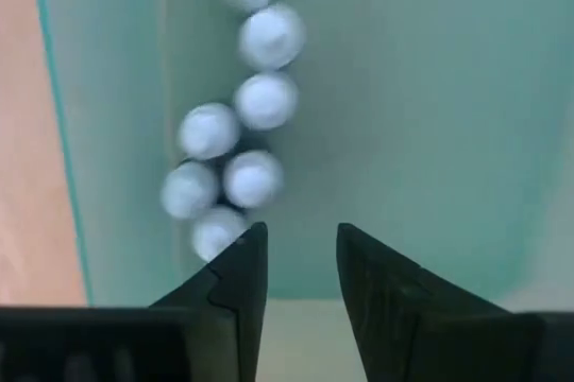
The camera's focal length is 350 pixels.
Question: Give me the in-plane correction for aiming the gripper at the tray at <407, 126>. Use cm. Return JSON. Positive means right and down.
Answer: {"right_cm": 4.9, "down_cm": -3.0}

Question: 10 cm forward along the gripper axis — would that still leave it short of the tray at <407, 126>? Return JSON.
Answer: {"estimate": false}

